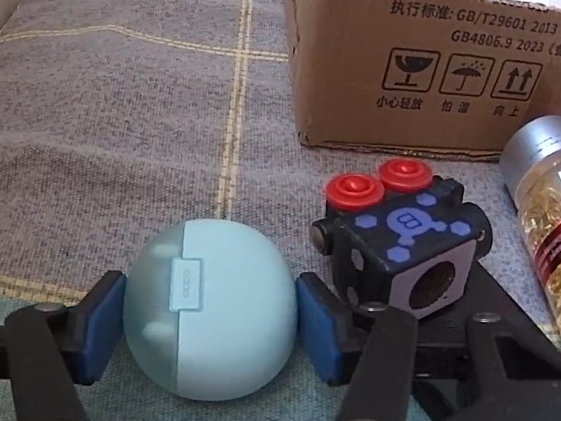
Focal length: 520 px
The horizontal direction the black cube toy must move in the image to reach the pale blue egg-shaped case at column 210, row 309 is left.
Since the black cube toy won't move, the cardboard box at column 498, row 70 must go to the left in the image to meet it.
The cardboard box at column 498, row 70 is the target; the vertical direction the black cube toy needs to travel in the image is up.
